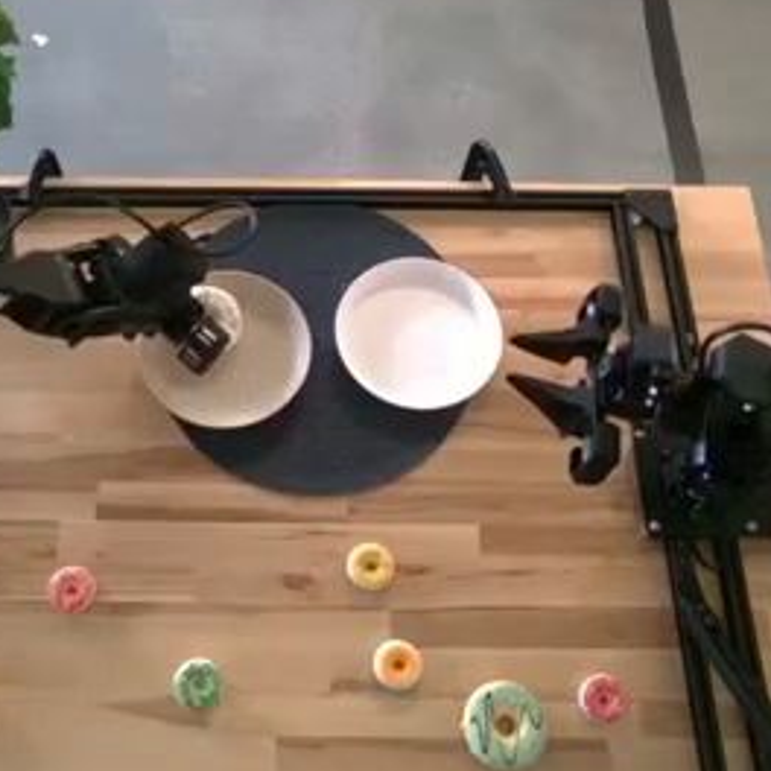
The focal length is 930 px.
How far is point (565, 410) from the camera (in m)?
0.858
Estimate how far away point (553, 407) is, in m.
0.857
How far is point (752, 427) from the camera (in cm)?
82.5
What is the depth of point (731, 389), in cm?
78.6
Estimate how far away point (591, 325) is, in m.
0.862
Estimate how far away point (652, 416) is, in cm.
85.0
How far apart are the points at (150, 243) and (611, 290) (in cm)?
43.8
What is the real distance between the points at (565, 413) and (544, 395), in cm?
3.1
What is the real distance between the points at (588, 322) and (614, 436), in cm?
11.7
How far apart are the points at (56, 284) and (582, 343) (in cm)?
48.7
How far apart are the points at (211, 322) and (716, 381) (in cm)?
48.7
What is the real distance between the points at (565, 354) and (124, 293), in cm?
42.3
